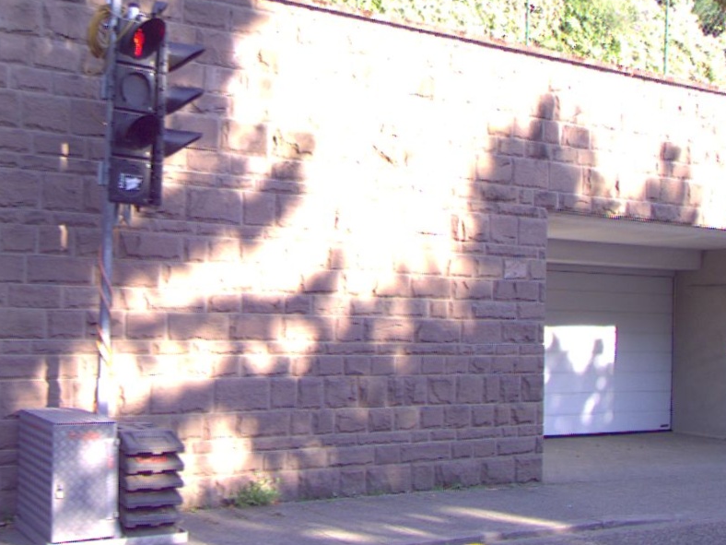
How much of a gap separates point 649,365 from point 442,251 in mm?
6583

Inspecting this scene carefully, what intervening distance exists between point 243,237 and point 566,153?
145 inches

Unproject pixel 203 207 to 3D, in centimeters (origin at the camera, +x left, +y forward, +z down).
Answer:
(121, 677, -47)

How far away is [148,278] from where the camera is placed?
652 cm

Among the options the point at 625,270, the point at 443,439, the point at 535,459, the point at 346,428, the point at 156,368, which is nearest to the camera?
the point at 156,368

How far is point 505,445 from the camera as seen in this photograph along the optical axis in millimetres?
8655

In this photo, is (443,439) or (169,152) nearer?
(169,152)

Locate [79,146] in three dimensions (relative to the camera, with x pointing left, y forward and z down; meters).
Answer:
(2.00, 6.22, -0.86)

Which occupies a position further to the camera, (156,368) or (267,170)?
(267,170)

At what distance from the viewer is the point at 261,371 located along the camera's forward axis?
7062 mm

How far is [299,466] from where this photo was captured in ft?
23.9

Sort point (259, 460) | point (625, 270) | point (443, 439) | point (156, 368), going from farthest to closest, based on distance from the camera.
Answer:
point (625, 270) → point (443, 439) → point (259, 460) → point (156, 368)

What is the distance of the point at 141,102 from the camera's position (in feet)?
18.6

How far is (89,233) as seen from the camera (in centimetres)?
623

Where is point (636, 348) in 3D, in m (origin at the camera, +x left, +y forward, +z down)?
(-3.75, 13.56, 1.03)

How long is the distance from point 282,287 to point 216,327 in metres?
0.71

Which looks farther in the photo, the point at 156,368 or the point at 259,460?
the point at 259,460

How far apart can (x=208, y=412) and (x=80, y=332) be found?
1.15 metres

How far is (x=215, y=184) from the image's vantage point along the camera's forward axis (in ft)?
22.5

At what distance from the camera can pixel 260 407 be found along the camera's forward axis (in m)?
7.02

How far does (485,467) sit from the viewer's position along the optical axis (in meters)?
8.47

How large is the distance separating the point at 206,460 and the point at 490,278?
328 cm

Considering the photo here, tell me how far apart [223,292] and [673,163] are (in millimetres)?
5463
